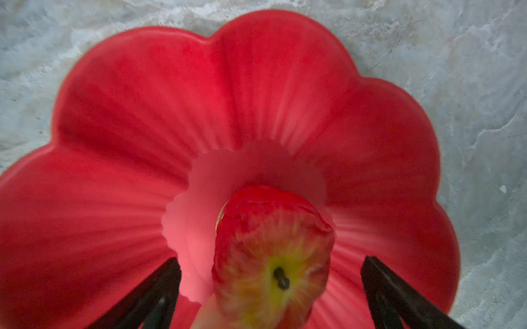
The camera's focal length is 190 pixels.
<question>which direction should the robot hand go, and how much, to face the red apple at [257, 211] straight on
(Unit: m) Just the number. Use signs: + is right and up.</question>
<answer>-0.005, +0.028</answer>
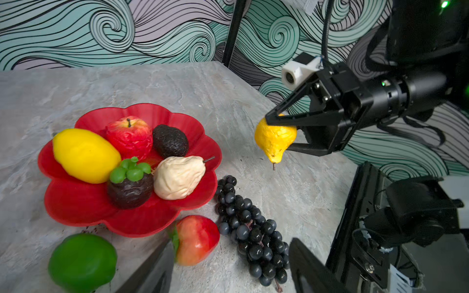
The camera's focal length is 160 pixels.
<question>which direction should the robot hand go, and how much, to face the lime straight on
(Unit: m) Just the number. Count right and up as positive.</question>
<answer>-0.151, -0.082</answer>
